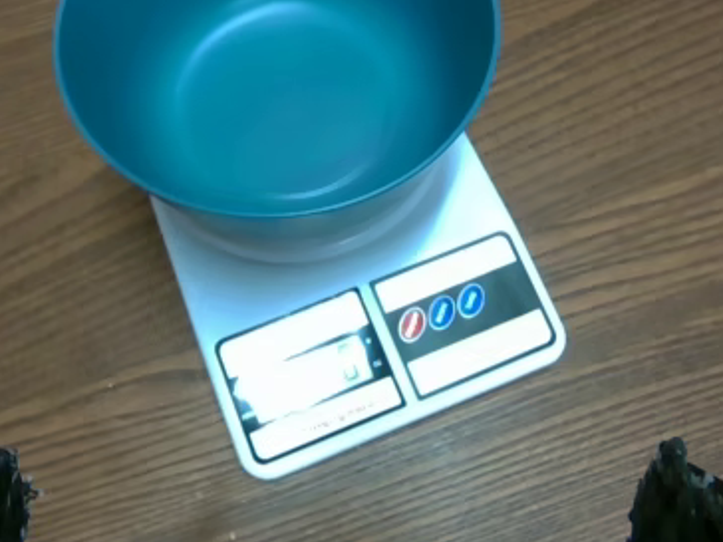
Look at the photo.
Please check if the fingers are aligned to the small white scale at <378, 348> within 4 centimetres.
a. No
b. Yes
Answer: a
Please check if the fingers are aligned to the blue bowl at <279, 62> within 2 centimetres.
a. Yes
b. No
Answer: b
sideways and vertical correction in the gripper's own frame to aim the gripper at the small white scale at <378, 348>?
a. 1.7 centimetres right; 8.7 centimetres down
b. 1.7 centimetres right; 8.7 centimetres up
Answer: a
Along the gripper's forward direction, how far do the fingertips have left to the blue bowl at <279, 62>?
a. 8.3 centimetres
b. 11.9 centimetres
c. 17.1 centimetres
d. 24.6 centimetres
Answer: d
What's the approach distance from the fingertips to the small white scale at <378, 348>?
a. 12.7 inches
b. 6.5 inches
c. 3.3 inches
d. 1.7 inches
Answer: b
